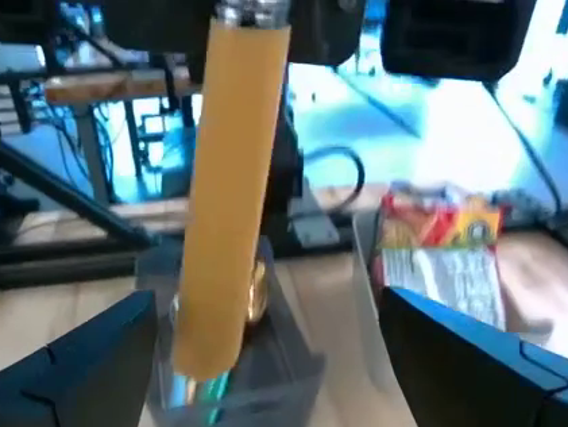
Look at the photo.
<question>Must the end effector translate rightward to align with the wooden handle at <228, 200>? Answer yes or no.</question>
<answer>No</answer>
